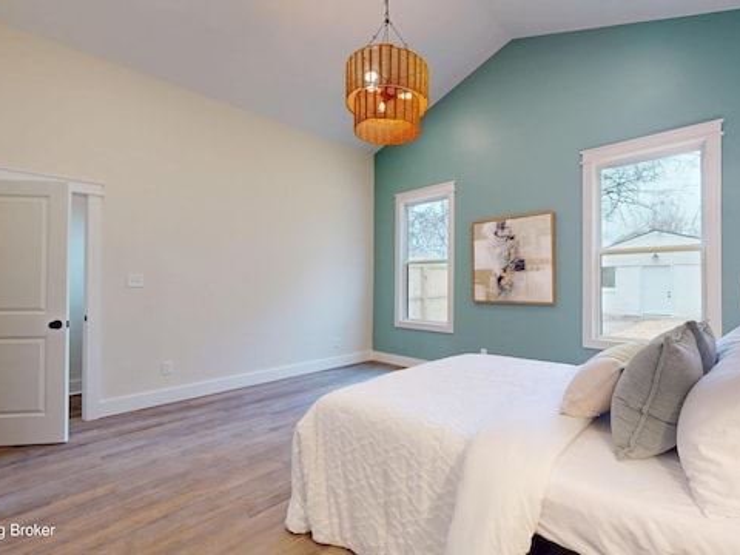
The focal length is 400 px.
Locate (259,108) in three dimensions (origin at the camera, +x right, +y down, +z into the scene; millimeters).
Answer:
(-1205, -1883, 4580)

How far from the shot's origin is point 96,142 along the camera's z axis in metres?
3.68

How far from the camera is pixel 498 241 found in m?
4.30

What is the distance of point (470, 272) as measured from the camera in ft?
15.1

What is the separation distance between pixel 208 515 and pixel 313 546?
639 millimetres

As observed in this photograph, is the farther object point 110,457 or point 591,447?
point 110,457

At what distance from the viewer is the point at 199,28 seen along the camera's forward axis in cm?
356

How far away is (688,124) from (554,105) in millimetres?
1200

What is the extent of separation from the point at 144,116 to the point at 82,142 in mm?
581

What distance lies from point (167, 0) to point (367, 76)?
2.06m

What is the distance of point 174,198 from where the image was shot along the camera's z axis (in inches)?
161

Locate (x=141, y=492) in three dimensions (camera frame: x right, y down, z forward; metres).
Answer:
(-1.28, 1.21, 2.38)

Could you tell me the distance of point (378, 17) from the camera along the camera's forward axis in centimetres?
370

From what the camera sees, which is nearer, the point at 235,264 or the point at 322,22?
the point at 322,22

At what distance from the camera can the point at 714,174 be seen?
2923 mm

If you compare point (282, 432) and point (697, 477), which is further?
point (282, 432)

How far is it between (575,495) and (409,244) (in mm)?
4507

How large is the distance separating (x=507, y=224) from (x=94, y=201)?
3.90 m

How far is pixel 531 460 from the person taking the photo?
118cm

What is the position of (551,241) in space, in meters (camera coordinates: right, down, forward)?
(1.82, -0.36, 3.86)

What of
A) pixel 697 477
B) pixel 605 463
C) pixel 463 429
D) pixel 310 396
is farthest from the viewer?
pixel 310 396

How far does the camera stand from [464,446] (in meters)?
1.37

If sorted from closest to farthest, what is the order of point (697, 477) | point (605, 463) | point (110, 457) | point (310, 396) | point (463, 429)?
1. point (697, 477)
2. point (605, 463)
3. point (463, 429)
4. point (110, 457)
5. point (310, 396)
